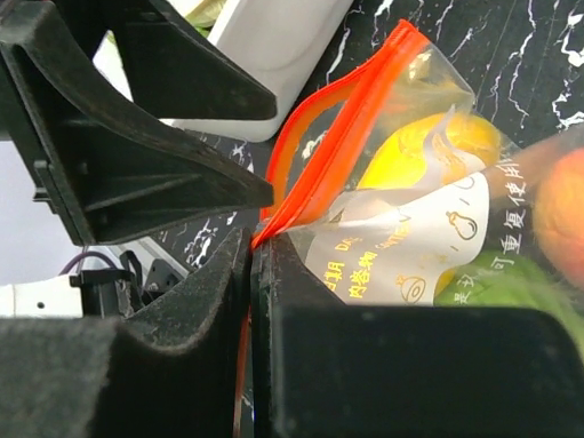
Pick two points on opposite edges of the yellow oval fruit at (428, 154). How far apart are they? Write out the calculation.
Real size: about 2.3 cm
Endpoints: (426, 118), (431, 181)
Apparent size = sqrt((431 - 426)^2 + (181 - 118)^2) = 63 px
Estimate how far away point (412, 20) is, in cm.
45.2
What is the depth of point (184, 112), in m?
0.266
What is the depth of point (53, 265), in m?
0.803
